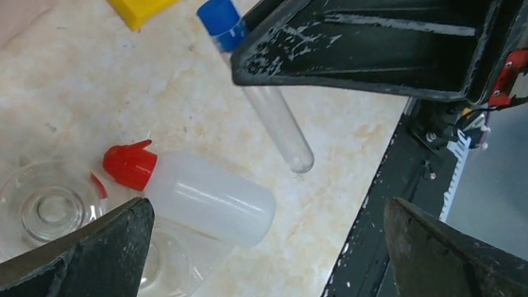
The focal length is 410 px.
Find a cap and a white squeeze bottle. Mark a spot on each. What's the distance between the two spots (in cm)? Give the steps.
Cap: pixel (130, 161), depth ≈ 32.4 cm
White squeeze bottle: pixel (202, 198), depth ≈ 34.3 cm
Gap across the image ≈ 6.2 cm
Depth gap = 34.3 − 32.4 = 1.9 cm
Straight-line distance = √(gap across the image² + depth gap²) = √(6.2² + 1.9²) = 6.5 cm
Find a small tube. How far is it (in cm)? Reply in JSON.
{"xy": [219, 16], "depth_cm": 13.1}
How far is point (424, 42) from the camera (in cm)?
13.9
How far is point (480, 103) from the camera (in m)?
0.133
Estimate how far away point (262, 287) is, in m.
0.406
